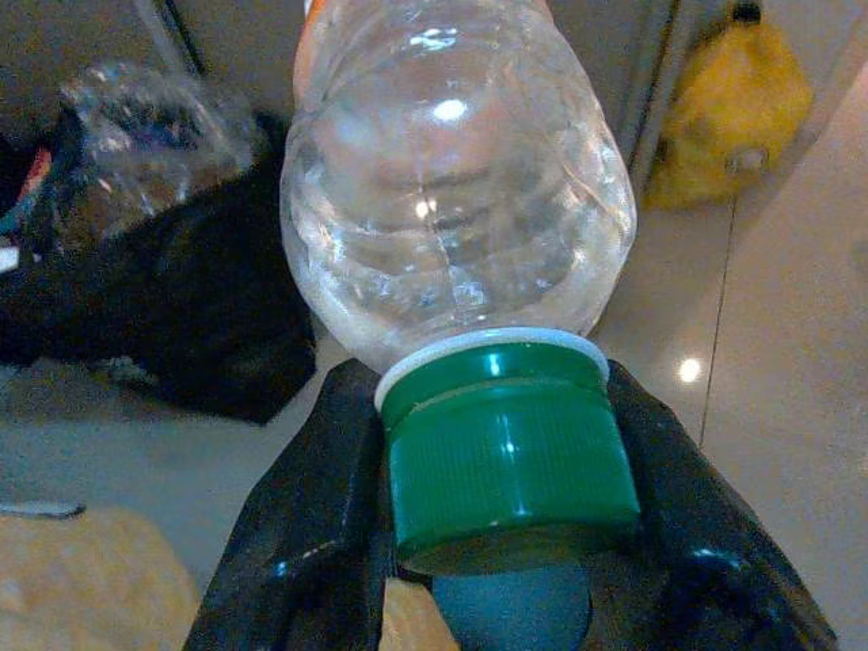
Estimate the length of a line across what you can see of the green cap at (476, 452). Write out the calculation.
Physical span ~ 2.8 cm
Endpoints: (383, 463), (620, 437)
Span in pixels = sqrt((620 - 383)**2 + (463 - 437)**2) = 238 px
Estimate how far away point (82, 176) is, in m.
0.66
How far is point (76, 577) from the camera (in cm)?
30.8
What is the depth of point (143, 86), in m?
0.66
